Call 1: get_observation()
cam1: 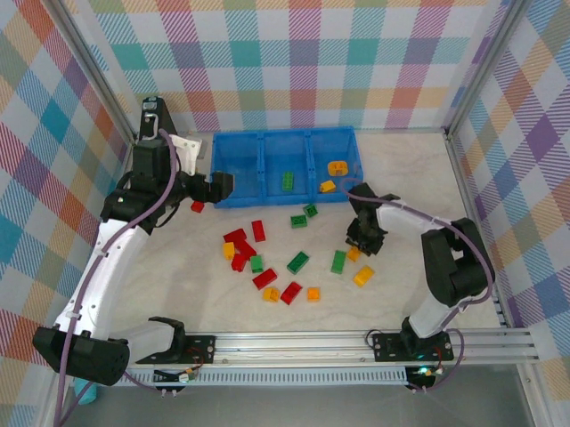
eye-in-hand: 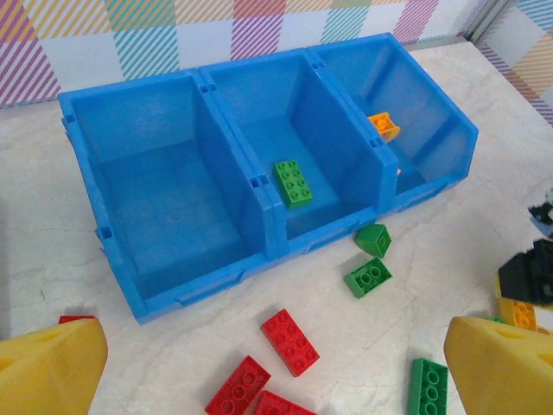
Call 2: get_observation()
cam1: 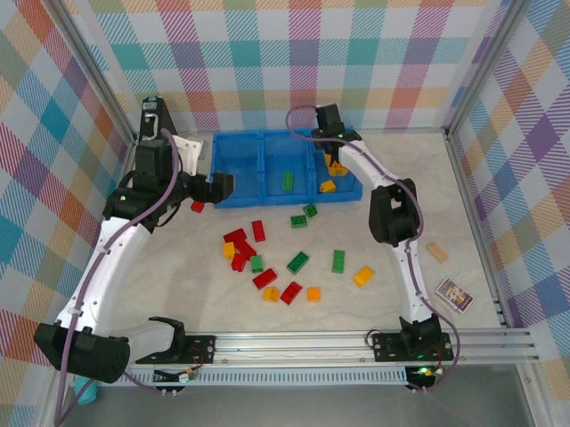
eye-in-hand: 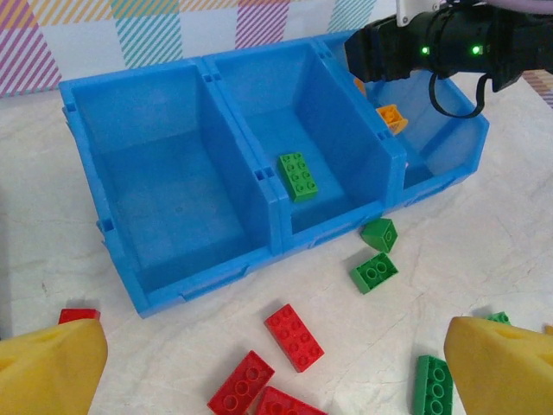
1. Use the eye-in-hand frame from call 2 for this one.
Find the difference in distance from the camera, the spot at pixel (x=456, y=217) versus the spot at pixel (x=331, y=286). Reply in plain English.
81 mm farther.
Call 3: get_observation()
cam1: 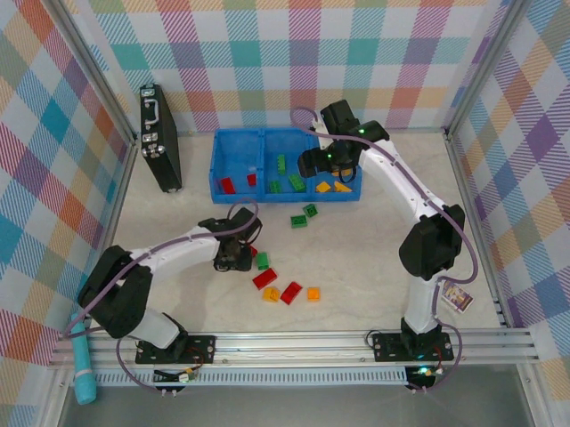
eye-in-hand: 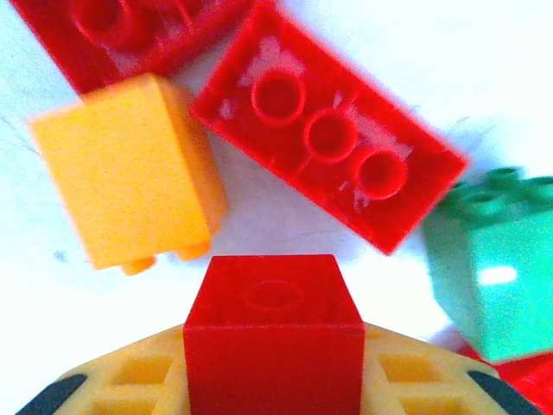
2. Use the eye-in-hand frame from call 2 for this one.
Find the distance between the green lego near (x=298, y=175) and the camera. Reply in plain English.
Roughly 445 mm from the viewpoint.
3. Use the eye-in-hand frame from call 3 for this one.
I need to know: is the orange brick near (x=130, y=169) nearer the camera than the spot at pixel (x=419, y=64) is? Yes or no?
yes
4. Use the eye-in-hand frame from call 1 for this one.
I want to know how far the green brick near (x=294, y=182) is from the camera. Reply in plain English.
457 mm, roughly.
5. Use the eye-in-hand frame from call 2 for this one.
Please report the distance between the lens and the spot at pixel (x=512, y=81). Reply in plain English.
The camera is 293 mm from the spot at pixel (x=512, y=81).
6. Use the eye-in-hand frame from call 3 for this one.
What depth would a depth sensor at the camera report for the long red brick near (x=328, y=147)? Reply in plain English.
87 mm or so.
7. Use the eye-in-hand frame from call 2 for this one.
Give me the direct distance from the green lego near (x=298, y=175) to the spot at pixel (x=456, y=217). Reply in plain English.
My estimate is 244 mm.
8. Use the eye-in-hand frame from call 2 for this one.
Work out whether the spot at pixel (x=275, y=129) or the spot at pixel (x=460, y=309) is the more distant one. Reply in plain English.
I think the spot at pixel (x=275, y=129).
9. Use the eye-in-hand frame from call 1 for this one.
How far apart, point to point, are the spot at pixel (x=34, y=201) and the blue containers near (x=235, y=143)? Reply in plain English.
Around 259 mm.
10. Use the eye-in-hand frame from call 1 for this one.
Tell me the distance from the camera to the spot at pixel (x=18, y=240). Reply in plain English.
Approximately 380 mm.
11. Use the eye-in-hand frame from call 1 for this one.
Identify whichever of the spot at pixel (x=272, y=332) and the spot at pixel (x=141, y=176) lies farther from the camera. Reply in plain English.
The spot at pixel (x=141, y=176) is farther.
